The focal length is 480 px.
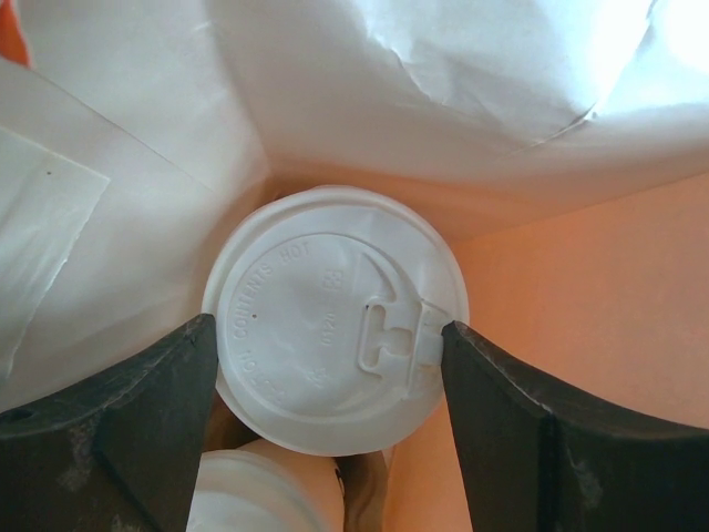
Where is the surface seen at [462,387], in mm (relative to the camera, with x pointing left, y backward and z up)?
(-28, -123, -31)

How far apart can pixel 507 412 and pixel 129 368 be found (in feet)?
0.253

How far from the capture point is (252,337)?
5.57 inches

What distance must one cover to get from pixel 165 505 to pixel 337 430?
58mm

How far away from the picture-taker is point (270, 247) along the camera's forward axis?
0.140 m

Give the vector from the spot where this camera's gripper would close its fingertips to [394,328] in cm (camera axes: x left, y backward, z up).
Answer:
(-2.0, 0.4, 0.1)

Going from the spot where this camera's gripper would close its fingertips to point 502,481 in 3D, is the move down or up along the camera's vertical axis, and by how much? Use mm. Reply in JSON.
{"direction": "down", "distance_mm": 23}

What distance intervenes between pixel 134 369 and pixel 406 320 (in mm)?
77

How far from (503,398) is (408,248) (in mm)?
58

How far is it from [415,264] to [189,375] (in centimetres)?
6.9

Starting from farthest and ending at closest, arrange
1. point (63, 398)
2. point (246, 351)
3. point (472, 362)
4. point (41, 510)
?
point (246, 351)
point (472, 362)
point (63, 398)
point (41, 510)

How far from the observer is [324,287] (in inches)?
5.65

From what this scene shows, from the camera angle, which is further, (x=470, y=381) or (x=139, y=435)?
(x=470, y=381)

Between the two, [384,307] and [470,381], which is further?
[384,307]

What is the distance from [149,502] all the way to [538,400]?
7.6 centimetres

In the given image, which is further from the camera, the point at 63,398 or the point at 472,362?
the point at 472,362

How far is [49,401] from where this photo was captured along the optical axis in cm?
8.1

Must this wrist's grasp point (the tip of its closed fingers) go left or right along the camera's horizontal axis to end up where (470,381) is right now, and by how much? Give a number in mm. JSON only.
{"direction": "right", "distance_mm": 36}

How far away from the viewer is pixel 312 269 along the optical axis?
0.143 metres

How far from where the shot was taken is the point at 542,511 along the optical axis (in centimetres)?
7.8

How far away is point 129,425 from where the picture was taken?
3.25 inches

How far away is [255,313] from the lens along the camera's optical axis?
0.142 m

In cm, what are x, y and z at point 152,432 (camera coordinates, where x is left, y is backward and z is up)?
(4.0, -9.3, -3.3)

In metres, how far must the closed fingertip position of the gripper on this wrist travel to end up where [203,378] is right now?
0.040

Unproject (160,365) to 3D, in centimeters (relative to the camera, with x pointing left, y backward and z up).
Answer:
(4.2, -10.1, -2.1)

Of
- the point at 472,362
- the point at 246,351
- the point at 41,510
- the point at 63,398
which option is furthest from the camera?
the point at 246,351

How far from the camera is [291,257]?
142mm
